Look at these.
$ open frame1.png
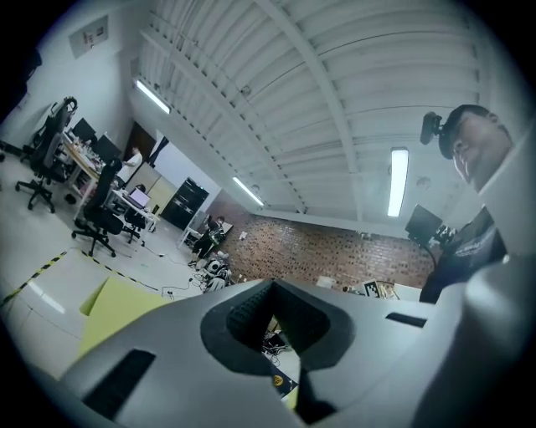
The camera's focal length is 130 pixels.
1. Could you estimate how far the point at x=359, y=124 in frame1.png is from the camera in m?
1.2
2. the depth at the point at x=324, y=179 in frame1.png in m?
2.3
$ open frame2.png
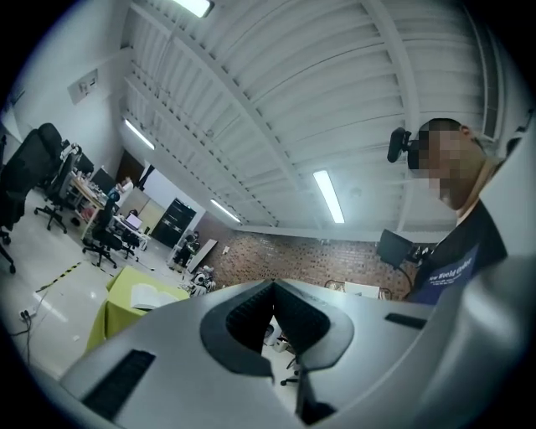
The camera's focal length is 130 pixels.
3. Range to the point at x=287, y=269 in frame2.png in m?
2.9
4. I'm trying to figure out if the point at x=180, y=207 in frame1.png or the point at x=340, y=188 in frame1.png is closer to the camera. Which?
point at x=340, y=188 in frame1.png
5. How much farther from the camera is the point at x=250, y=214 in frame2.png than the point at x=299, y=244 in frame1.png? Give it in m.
1.3
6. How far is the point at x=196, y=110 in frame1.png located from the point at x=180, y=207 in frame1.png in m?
7.3
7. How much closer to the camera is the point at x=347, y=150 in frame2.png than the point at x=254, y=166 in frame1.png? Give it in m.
1.6
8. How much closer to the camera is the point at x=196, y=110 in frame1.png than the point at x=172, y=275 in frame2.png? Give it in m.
1.0
